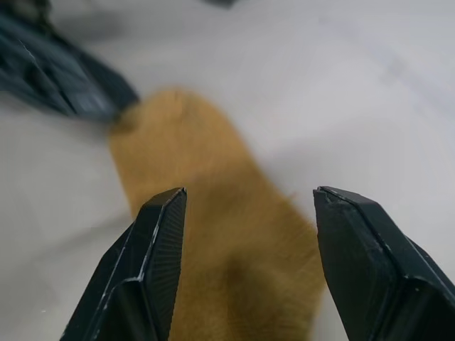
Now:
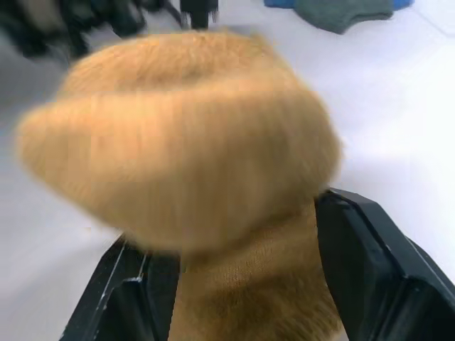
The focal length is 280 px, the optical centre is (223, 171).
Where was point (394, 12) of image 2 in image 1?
out of view
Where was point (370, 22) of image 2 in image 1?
out of view
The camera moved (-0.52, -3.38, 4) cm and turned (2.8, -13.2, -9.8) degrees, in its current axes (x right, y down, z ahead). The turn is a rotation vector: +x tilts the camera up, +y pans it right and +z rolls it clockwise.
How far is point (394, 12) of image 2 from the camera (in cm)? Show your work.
Same point in image 1: out of view, so can't triangulate
Estimated depth ~ 26.2 cm
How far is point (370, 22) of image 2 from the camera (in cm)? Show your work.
Same point in image 1: out of view, so can't triangulate
Estimated depth ~ 24.9 cm
